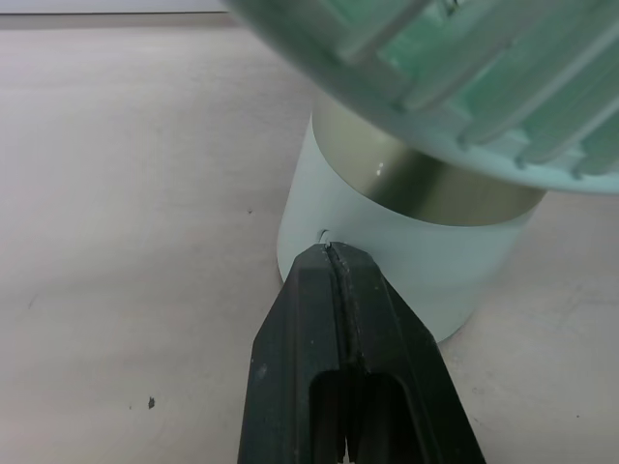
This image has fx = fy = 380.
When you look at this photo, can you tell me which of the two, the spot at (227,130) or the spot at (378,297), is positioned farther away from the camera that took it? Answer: The spot at (227,130).
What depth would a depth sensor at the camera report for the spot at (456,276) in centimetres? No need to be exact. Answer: 10 cm.
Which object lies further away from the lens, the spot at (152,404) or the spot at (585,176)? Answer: The spot at (152,404).
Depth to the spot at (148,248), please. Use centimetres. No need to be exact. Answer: 14 cm.
